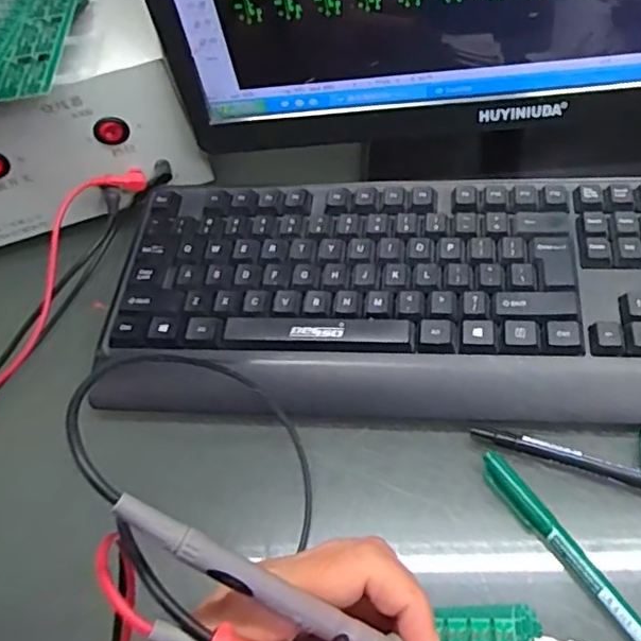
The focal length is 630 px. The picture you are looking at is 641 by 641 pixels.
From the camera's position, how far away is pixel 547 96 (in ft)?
1.258

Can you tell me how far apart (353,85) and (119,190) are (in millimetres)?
199

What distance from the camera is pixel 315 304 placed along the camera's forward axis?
0.389 metres

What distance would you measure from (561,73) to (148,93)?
0.904 feet

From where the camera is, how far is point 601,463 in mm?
322

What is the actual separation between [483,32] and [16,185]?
504mm

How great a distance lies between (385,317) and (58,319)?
0.775ft

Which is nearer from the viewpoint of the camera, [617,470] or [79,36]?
[617,470]

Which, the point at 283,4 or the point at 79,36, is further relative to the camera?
the point at 79,36

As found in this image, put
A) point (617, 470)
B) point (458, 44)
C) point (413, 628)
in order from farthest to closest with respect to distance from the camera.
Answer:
point (458, 44) → point (617, 470) → point (413, 628)

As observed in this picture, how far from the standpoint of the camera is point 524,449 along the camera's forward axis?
1.112ft

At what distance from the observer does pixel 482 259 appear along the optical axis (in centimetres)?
37.7

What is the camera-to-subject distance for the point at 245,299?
0.402 metres

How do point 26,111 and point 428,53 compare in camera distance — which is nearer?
point 26,111

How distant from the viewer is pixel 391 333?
14.65 inches

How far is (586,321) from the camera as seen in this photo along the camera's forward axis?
13.67 inches

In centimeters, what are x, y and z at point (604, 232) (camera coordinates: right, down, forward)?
(17.5, -5.4, 36.8)

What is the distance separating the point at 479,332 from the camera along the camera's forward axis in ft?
1.170

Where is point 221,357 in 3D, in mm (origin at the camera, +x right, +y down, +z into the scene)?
(-58, 20, 390)

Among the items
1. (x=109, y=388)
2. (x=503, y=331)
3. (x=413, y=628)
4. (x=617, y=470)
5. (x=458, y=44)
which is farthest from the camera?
(x=458, y=44)

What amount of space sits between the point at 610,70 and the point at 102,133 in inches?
13.51

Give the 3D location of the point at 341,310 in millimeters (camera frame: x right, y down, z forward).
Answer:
(13, -7, 382)

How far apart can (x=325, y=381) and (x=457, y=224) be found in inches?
5.11
